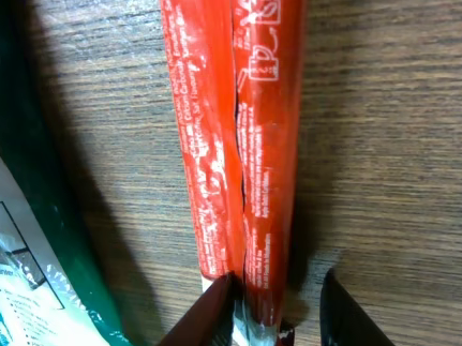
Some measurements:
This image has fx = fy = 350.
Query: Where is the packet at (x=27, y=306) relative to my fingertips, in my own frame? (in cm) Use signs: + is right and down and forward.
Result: (-8.9, +2.6, +1.9)
